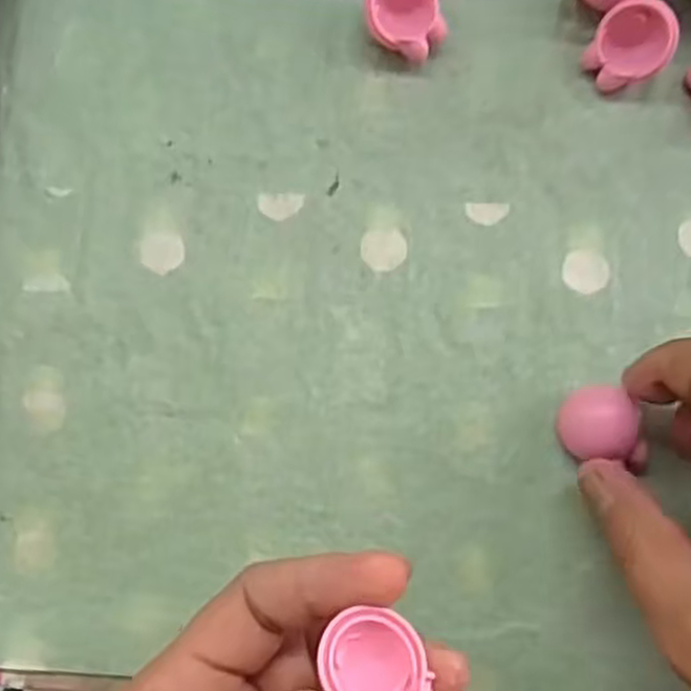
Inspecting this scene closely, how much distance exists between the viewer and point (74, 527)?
0.940 ft

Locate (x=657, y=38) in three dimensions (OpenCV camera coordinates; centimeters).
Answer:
(11.6, -11.4, 31.2)

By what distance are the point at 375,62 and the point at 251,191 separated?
7.2 cm

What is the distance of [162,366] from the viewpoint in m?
0.300

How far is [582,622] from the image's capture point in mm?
289

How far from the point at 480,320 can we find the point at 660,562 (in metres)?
0.106

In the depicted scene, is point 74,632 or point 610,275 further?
point 610,275

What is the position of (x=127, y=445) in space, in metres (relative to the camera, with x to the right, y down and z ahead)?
(-0.080, 0.037, 0.294)

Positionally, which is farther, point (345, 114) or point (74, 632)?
point (345, 114)

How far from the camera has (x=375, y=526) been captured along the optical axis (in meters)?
0.292

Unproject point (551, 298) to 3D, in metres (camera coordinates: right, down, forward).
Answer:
(0.077, -0.018, 0.311)

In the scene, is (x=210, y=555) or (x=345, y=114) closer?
(x=210, y=555)

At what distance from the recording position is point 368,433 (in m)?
0.299

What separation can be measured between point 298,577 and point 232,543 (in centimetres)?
6.6

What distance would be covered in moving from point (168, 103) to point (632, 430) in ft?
0.698

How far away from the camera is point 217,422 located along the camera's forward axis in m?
0.297

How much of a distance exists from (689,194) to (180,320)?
0.658 feet

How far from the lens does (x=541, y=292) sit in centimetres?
31.2

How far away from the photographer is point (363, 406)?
301 millimetres

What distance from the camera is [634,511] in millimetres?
262

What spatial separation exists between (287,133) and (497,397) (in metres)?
0.130
